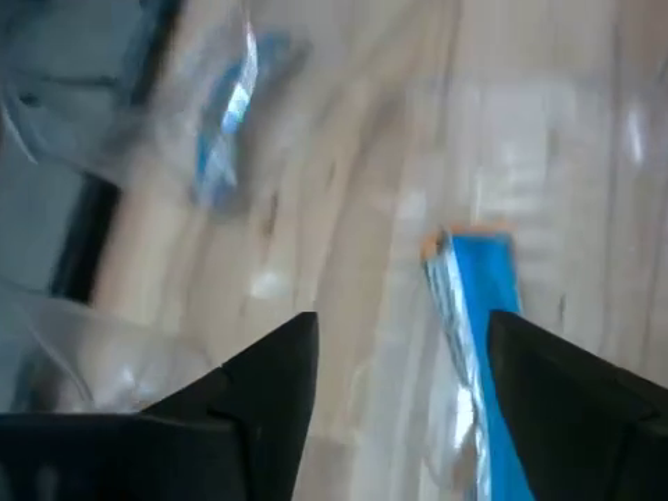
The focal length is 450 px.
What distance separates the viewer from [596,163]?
0.188 meters

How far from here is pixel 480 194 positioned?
211 millimetres

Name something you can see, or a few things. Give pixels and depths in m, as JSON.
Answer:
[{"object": "blue granola bar", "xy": [476, 323], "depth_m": 0.186}]

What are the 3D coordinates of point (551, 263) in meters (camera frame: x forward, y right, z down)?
(0.187, 0.093, 0.006)

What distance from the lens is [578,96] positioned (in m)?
0.200

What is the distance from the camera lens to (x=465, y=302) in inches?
7.48

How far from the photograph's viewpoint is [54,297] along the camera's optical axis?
0.328 metres

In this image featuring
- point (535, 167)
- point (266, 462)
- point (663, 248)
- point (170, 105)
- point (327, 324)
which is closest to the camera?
point (266, 462)

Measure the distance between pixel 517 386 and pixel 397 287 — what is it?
13.5 cm

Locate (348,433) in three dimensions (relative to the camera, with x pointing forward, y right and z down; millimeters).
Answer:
(218, 7, 89)

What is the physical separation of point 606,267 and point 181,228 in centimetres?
25.6

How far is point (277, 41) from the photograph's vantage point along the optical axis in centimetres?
30.9

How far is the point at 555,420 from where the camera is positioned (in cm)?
7.3

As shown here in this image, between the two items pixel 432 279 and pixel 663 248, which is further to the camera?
pixel 432 279

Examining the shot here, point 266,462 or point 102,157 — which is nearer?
point 266,462

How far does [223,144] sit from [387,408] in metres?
0.189

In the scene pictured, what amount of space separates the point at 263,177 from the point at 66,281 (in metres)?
0.168

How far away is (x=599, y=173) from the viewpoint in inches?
7.35
